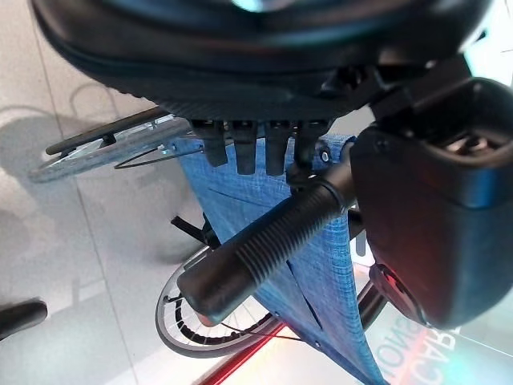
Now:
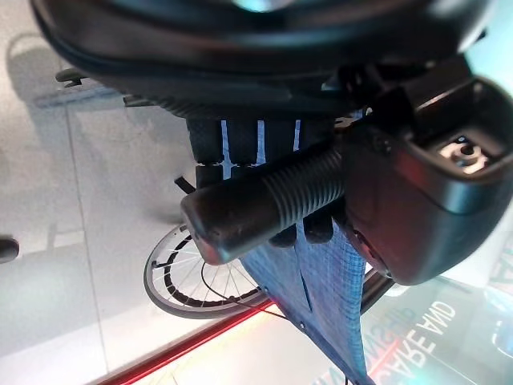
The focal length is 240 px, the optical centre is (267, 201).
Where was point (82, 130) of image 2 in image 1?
[89, 186]
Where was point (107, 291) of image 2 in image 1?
[135, 334]
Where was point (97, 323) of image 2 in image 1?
[130, 368]
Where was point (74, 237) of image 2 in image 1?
[96, 287]
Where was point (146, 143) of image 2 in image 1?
[149, 186]
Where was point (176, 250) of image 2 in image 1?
hidden
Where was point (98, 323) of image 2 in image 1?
[131, 368]
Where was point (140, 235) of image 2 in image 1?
[157, 274]
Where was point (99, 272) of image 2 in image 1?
[125, 317]
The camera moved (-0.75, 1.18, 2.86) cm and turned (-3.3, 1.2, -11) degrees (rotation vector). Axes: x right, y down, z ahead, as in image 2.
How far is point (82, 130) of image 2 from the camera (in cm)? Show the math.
In image 1: (89, 186)
Lens distortion: small
Corrected for the turn = (89, 186) rotated by (3.3, -1.2, 11) degrees = (87, 137)
Parallax in y = 137 - 130 = 7 px, too small to triangulate
Depth ~ 61.2 cm
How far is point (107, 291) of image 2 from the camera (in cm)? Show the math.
In image 1: (135, 334)
Lens distortion: small
Corrected for the turn = (135, 334) rotated by (3.3, -1.2, 11) degrees = (111, 291)
Parallax in x = 111 - 107 = 4 px, too small to triangulate
Depth ~ 79.0 cm
